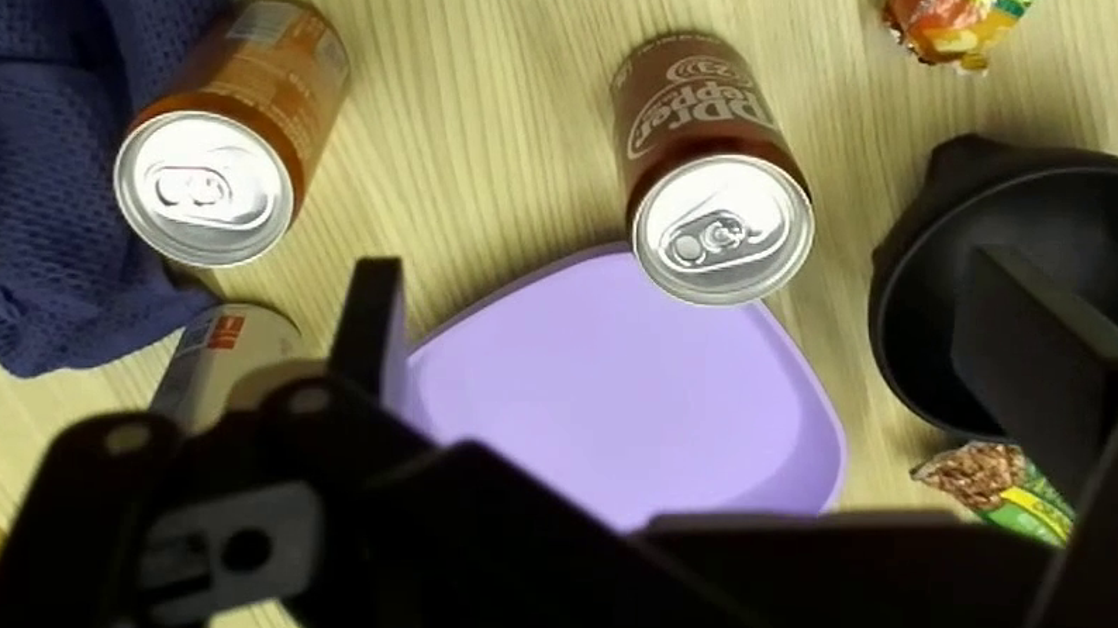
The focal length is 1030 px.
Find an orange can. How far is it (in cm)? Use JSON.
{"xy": [220, 154], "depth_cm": 30.2}
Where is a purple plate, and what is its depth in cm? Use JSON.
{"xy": [639, 393], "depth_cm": 45.6}
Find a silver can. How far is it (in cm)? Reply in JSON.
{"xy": [238, 337], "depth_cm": 42.5}
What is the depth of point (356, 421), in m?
0.11
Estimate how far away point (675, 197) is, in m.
0.30
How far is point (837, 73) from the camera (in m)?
0.39
